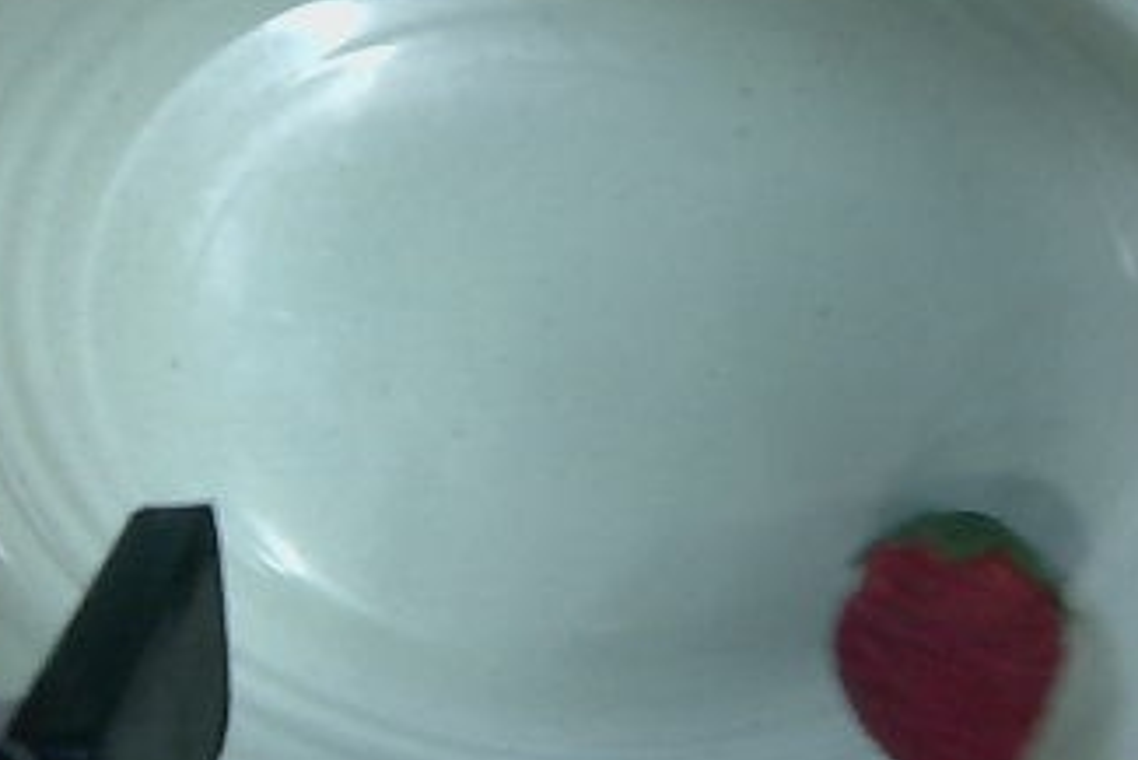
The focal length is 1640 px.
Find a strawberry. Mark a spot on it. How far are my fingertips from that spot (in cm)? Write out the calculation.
Where the fingertips would meet: pixel (708, 536), depth ≈ 15.9 cm
Strawberry: pixel (950, 632), depth ≈ 22.7 cm
Forward = object depth - fingertip depth = 22.7 - 15.9 = 6.8 cm
Right of the fingertips ≈ 3.8 cm
Down from the fingertips ≈ 3.0 cm
Straight-line distance = sqrt(forward^2 + right^2 + down^2) = sqrt(6.8^2 + 3.8^2 + 3.0^2) = 8.3 cm
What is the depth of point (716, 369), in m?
0.220
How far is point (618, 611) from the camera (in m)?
0.247
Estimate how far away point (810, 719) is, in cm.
25.2
